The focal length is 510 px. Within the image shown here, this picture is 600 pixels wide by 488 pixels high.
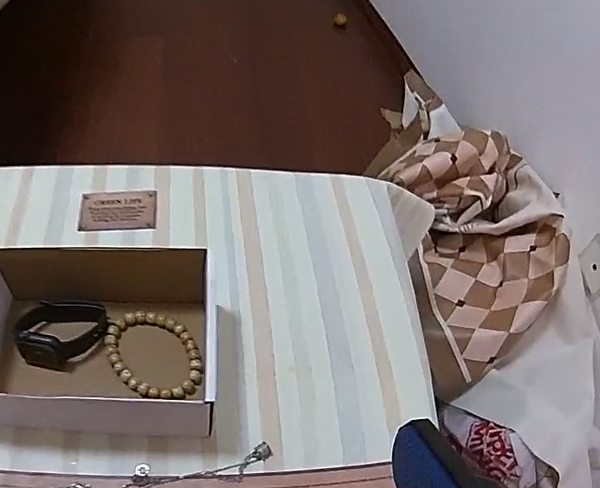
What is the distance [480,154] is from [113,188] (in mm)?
630

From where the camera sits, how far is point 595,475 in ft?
2.242

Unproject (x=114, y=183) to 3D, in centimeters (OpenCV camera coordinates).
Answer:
(-18.5, -6.3, 49.1)

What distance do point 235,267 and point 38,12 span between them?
1.757 meters

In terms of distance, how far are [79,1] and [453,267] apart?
1718mm

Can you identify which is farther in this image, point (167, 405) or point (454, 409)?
point (454, 409)

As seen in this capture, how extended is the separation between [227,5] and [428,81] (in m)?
0.837

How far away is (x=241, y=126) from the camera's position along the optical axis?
1.287 metres

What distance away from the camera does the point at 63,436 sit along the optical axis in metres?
0.325

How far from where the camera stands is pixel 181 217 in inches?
18.71

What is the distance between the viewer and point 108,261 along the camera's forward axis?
0.362 m

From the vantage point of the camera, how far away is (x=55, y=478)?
30.4 centimetres

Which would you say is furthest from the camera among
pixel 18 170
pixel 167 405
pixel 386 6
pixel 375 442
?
pixel 386 6

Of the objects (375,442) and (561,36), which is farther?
(561,36)

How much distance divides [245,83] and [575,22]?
36.69 inches

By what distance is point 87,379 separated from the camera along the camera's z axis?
356 millimetres

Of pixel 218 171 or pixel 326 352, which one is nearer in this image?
pixel 326 352

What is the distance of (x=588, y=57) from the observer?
29.27 inches

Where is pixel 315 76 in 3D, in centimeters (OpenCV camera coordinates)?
(6.1, -50.3, 149.5)

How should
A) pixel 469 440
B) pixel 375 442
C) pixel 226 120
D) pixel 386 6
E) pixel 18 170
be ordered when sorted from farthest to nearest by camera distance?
pixel 386 6, pixel 226 120, pixel 469 440, pixel 18 170, pixel 375 442

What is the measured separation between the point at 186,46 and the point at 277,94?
377 millimetres

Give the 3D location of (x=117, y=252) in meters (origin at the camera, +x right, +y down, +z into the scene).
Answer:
(-0.132, 0.005, 0.356)

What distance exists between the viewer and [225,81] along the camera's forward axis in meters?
1.417
